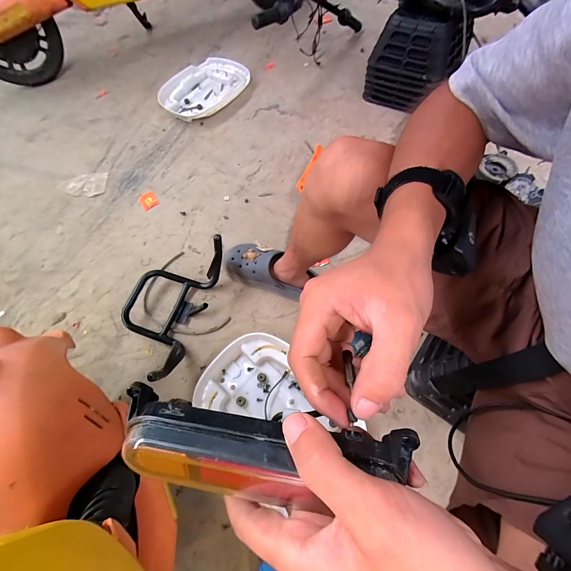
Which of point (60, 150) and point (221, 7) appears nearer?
point (60, 150)

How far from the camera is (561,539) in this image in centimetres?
14.3

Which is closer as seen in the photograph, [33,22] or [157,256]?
[157,256]

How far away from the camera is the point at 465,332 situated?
1.194ft

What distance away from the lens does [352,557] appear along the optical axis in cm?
11.6

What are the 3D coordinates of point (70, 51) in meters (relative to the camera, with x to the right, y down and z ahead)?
(-0.946, -1.029, 1.218)

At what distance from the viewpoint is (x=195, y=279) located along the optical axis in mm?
772

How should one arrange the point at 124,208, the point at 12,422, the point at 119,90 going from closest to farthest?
the point at 12,422, the point at 124,208, the point at 119,90

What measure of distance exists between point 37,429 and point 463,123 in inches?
21.10

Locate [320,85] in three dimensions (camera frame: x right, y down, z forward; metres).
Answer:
(0.138, -0.779, 1.079)

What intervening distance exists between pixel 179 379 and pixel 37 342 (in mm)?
315

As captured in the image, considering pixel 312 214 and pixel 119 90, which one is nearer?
pixel 312 214

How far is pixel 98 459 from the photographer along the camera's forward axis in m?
0.361

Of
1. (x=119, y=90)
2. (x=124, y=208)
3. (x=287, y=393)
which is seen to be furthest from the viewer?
(x=119, y=90)

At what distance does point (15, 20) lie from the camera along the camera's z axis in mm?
1006

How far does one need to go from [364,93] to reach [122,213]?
0.953 metres

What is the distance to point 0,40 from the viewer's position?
3.487ft

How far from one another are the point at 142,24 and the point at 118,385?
1667 millimetres

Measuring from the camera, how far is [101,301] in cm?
77.1

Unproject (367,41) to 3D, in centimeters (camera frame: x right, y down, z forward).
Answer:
(35.2, -104.3, 118.1)

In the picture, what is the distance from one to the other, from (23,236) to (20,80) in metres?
0.881

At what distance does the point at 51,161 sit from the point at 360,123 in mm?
1133

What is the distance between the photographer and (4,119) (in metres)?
1.107
